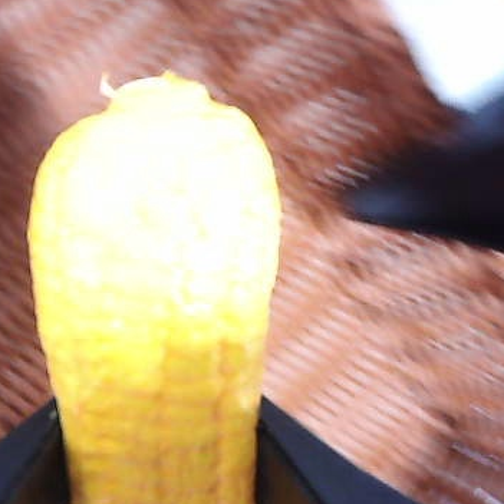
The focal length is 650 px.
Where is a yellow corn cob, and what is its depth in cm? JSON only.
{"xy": [155, 210], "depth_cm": 11.2}
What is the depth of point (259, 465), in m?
0.143
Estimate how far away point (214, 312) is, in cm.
11.6
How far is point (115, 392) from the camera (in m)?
0.122
